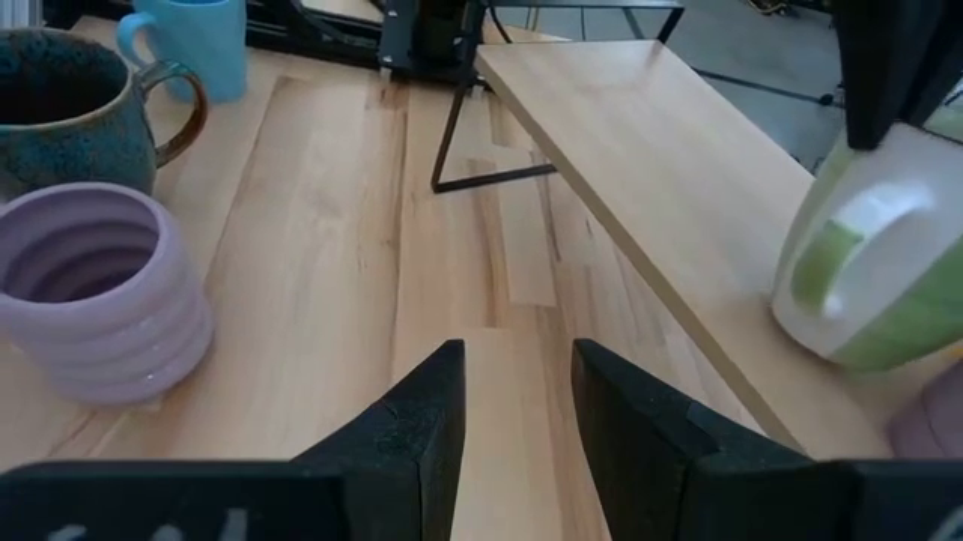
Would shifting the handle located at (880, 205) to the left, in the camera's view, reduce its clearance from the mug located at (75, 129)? Yes.
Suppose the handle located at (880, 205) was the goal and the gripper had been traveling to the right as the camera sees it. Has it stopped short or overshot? Stopped short.
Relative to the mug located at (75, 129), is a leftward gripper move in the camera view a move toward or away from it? Toward.
